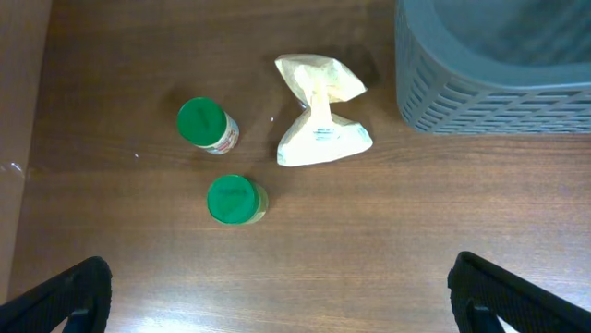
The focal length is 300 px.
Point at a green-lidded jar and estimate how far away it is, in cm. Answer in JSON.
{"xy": [236, 197], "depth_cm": 39.0}
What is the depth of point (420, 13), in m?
0.190
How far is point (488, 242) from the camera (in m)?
0.415
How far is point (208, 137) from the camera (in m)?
0.415
